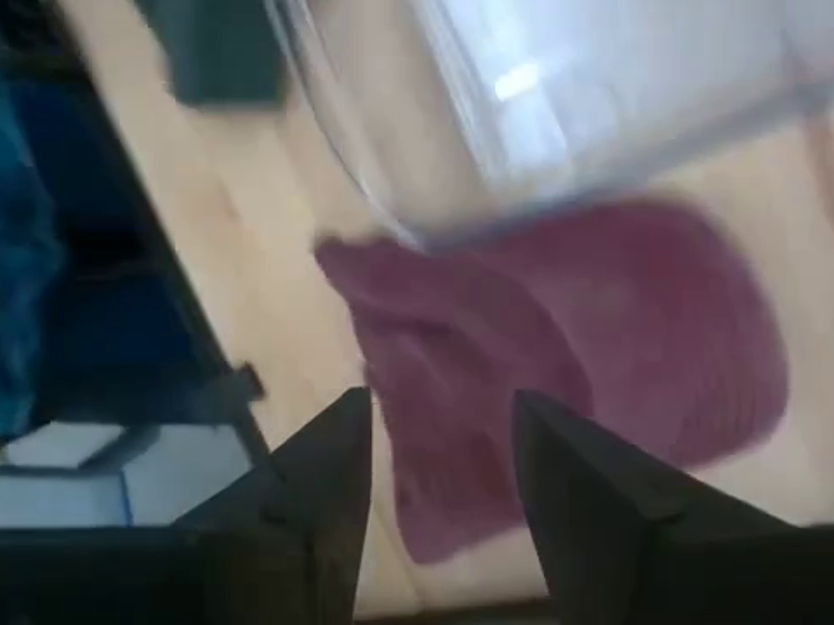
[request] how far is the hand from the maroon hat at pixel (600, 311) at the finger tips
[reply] 6.2 in.
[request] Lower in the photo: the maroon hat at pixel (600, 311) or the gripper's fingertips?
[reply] The gripper's fingertips.
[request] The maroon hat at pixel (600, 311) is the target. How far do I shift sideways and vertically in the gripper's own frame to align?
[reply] 3.1 in right, 1.1 in down.
